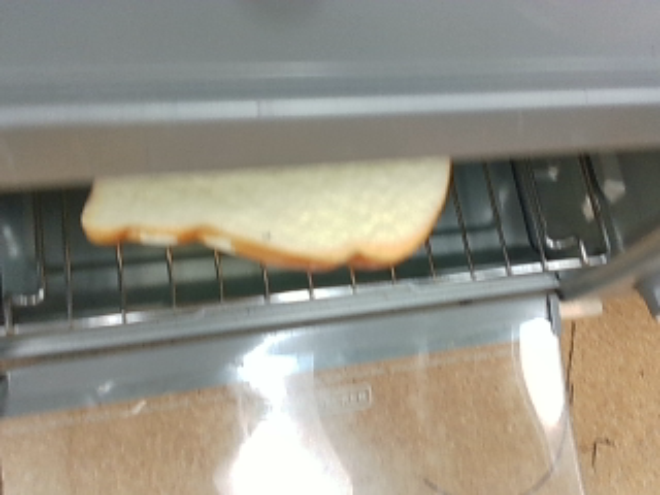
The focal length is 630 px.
From the viewpoint of this photo, the spot at <234, 69> is 5.9 inches away.
Between the spot at <388, 225> and the spot at <496, 469>, the one closer to the camera is the spot at <388, 225>.
From where the picture was taken, the spot at <609, 291> is about 13.3 inches away.
Of the spot at <368, 17> and the spot at <496, 180>, the more distant from the viewpoint is the spot at <496, 180>.
The spot at <388, 225> and the spot at <368, 17> sit about 3.9 inches from each other.
